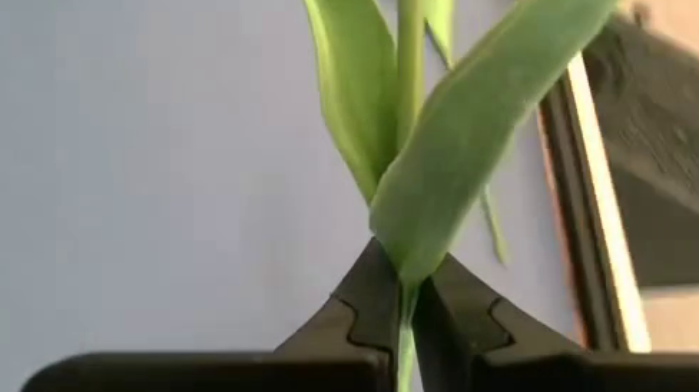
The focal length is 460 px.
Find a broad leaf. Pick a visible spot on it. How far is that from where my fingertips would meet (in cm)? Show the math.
Where the fingertips would meet: pixel (404, 259), depth ~ 10.9 cm
Broad leaf: pixel (355, 46), depth ~ 10.0 cm
Forward = object depth - fingertip depth = 10.0 - 10.9 = -0.9 cm
Right of the fingertips ~ -1.1 cm
Down from the fingertips ~ -4.8 cm
Distance = sqrt(forward**2 + right**2 + down**2) = sqrt((-0.9)**2 + (-1.1)**2 + (-4.8)**2) = 5.0 cm
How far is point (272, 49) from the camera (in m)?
0.367
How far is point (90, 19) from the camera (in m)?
0.359
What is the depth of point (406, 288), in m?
0.088
